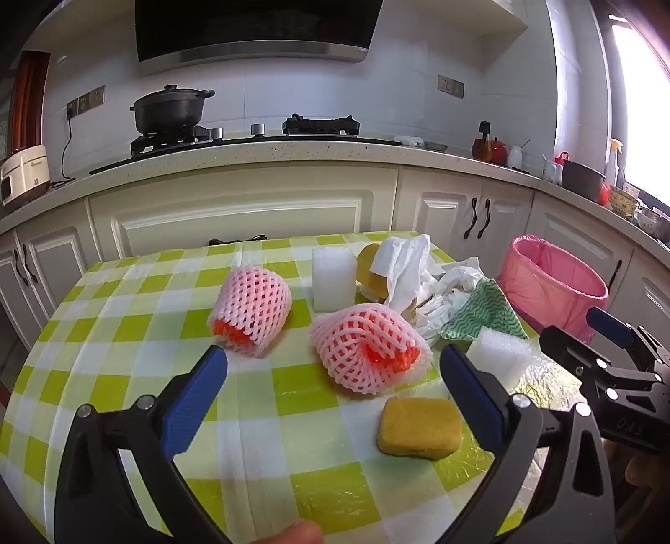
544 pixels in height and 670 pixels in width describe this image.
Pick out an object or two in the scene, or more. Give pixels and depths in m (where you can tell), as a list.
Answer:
- counter (293,155): 0.449 m
- green-checked table (126,335): 0.257 m
- rice cooker (23,176)
- black pot (170,111): 0.489 m

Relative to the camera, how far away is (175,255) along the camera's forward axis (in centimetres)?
45.5

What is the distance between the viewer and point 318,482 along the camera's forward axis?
0.150m

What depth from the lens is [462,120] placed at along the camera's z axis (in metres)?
1.056

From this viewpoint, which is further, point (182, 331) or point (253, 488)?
point (182, 331)

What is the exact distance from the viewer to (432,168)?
0.560 metres

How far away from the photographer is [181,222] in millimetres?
474

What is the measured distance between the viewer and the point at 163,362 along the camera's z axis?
23.4 centimetres

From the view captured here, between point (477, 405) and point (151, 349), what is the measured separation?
1.067 ft

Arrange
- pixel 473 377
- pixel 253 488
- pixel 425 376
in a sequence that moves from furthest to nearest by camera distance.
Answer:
pixel 425 376 → pixel 253 488 → pixel 473 377

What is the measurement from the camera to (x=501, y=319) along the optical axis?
25.8 cm

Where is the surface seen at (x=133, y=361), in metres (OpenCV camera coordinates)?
(-0.237, 0.102, 0.224)

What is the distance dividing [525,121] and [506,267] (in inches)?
38.23

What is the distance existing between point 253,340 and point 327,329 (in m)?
0.078

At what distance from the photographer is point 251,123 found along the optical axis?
0.867 meters

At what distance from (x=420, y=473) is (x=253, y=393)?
16.7 centimetres

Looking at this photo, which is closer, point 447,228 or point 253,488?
point 253,488

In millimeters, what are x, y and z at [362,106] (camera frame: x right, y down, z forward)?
(123, -727, 939)
